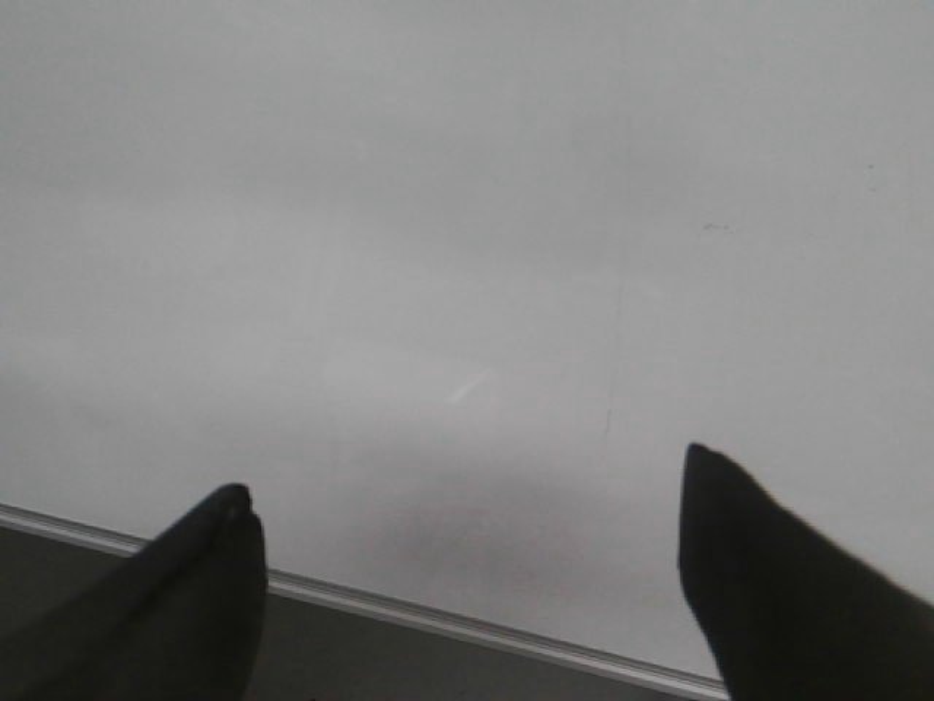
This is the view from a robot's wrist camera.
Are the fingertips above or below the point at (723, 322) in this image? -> In the image, the fingertips are below the point at (723, 322).
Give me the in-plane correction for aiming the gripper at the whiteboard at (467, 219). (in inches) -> Move 0.1 in to the left and 0.5 in up to align with the whiteboard at (467, 219).
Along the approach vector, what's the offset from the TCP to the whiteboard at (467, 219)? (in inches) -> Roughly 7.3 in ahead of the tips.
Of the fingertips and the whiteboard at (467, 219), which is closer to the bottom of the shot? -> The fingertips are nearer the bottom of the shot than the whiteboard at (467, 219).
